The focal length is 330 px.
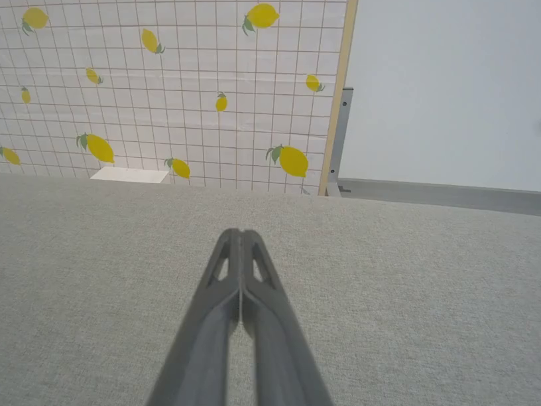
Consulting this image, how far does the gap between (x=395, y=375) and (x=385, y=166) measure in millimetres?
959

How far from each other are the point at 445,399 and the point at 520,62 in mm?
1028

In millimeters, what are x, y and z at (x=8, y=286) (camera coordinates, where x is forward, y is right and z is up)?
(255, -224, -73)

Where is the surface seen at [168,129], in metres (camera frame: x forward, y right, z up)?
(0.910, -0.286, 0.210)

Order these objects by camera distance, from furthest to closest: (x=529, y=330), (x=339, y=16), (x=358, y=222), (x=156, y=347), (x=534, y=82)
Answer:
(x=534, y=82)
(x=339, y=16)
(x=358, y=222)
(x=529, y=330)
(x=156, y=347)

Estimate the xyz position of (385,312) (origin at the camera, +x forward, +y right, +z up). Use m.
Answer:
(0.269, 0.090, -0.086)

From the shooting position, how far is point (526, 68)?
0.938 meters

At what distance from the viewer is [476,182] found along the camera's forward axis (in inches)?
43.78

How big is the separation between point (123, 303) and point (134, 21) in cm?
77.6

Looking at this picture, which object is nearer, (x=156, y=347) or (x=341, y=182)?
(x=156, y=347)

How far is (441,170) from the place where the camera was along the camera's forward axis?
1100mm

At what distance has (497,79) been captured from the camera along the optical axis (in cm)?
95.6

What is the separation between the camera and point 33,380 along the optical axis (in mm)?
194

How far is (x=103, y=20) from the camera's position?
0.777 m

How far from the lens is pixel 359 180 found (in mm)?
1140

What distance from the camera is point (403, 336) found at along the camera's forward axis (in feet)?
0.823

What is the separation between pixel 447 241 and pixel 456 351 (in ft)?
0.496

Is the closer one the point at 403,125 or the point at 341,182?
the point at 403,125

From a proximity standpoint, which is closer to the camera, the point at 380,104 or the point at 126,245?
the point at 126,245

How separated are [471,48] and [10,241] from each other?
1099 millimetres

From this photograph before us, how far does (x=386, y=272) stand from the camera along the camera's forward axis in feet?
1.019

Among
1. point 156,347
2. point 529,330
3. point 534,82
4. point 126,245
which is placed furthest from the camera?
point 534,82

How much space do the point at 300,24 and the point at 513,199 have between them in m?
0.886
